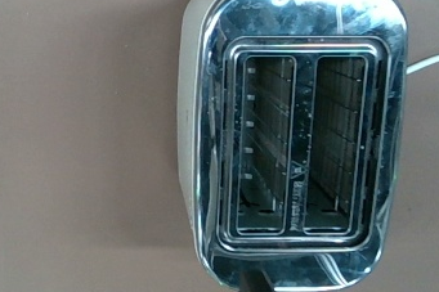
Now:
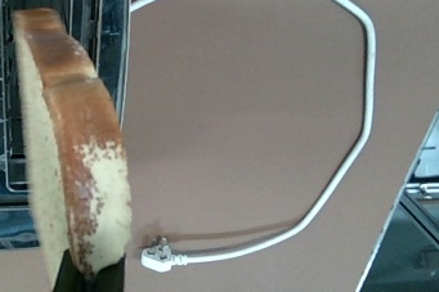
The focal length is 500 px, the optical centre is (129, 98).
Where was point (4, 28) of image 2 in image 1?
[315, 97]
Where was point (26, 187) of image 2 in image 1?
[318, 231]
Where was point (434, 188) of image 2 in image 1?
out of view
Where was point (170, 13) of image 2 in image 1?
hidden
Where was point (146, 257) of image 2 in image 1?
out of view
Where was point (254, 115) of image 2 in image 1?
out of view
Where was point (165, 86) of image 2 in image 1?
hidden
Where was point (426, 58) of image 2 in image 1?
out of view
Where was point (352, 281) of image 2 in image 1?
out of view
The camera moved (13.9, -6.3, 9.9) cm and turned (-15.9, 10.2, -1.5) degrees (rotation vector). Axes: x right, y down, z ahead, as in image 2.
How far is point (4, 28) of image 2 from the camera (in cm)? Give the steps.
Match in image 1: (315, 97)
Lens distortion: small
With the camera's turn undone = (315, 97) rotated by (15.9, -10.2, 1.5) degrees = (225, -38)
Parallax in x = 225 - 4 = 221 px
Pixels from centre = 225 - 129 = 96 px
Depth = (focal length * move right - pixels from centre * move ahead) / parallax = (500 * 13.9 - 96 * 9.9) / 221 = (6950 - 950.4) / 221 = 5999.6 / 221 = 27.1 cm
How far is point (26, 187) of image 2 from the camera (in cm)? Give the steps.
Match in image 1: (318, 231)
Lens distortion: small
With the camera's turn undone = (318, 231) rotated by (15.9, -10.2, 1.5) degrees = (215, 89)
Parallax in x = 215 - 26 = 189 px
Pixels from centre = 215 - 129 = 86 px
Depth = (focal length * move right - pixels from centre * move ahead) / parallax = (500 * 13.9 - 86 * 9.9) / 189 = (6950 - 851.4) / 189 = 6098.6 / 189 = 32.3 cm
